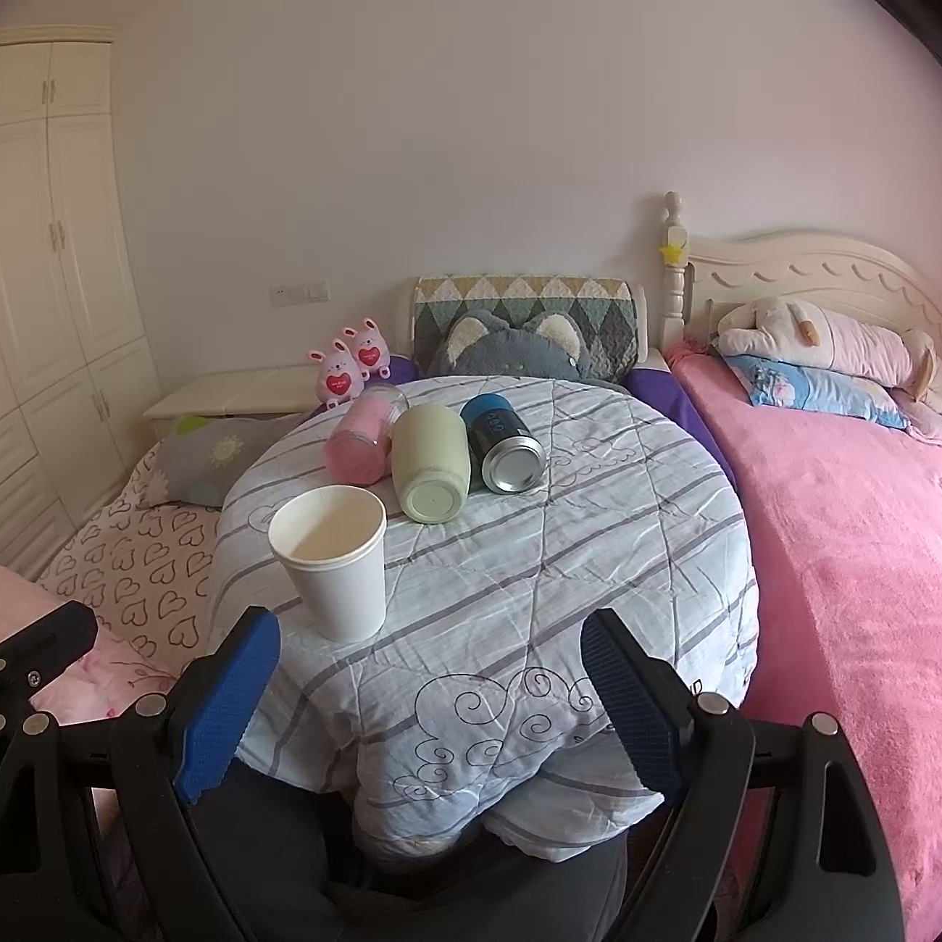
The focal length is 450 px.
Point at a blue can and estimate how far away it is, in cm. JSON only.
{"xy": [502, 443], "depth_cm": 40.5}
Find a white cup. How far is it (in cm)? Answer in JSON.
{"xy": [325, 535], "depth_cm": 28.5}
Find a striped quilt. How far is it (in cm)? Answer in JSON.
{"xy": [450, 724], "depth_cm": 26.3}
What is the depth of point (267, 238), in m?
1.429
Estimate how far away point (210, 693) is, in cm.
7.7
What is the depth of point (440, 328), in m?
1.256
